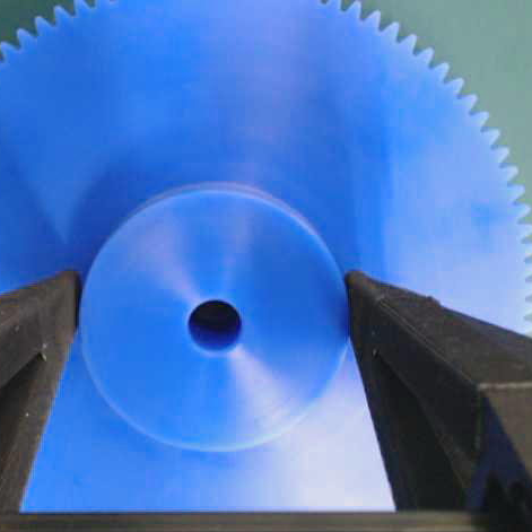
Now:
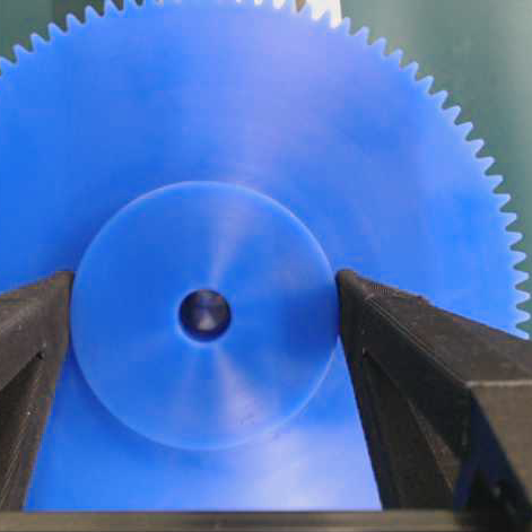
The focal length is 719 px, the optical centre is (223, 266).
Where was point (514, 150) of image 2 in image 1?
out of view
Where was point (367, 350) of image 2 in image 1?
on the gripper
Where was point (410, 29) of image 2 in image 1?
out of view
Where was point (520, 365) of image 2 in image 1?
on the gripper
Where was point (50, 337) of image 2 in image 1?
on the gripper
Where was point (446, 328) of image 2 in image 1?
on the gripper
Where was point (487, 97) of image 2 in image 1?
out of view
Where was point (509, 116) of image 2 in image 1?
out of view
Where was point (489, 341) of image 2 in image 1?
on the gripper
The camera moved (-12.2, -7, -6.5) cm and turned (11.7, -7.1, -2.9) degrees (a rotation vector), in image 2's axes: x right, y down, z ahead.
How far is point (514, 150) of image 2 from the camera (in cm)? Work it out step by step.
Same point in image 1: out of view, so can't triangulate
Depth ≈ 23.6 cm
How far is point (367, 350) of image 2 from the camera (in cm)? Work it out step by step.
Same point in image 1: it moves with the camera, so can't triangulate
Depth ≈ 14.9 cm
